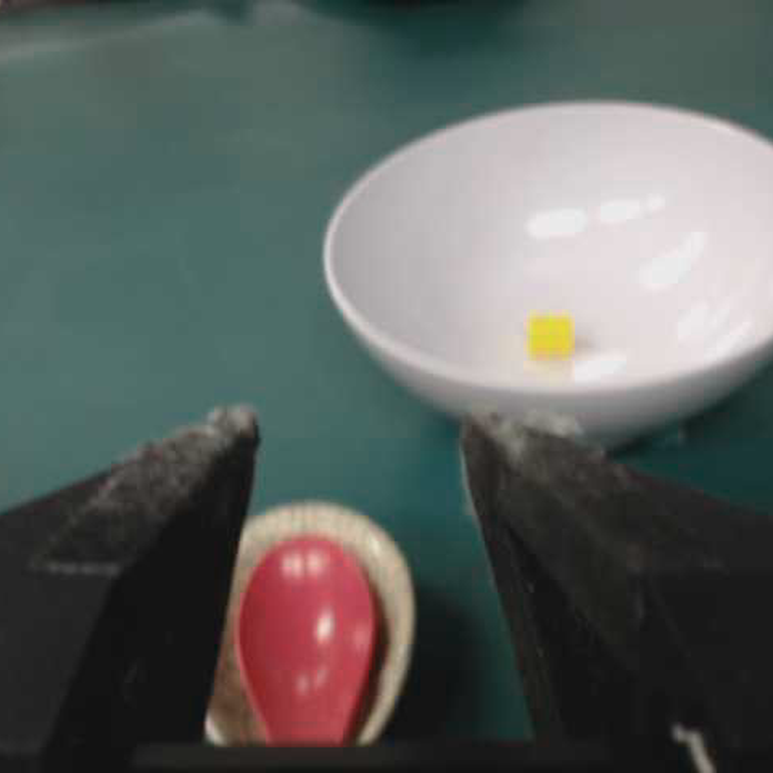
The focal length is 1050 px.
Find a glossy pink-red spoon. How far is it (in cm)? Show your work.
Pixel: (305, 632)
Edges: (235, 640), (374, 640)
Size in pixels = 374 - 235 = 139 px
True size ≈ 4.0 cm
Distance = focal length · true size / size in pixels = 1050 · 4.0 / 139 = 30.2 cm
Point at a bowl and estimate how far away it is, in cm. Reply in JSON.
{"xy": [662, 226], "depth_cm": 38.3}
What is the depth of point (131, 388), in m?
0.42
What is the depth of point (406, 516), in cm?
35.0
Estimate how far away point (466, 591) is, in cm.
32.4
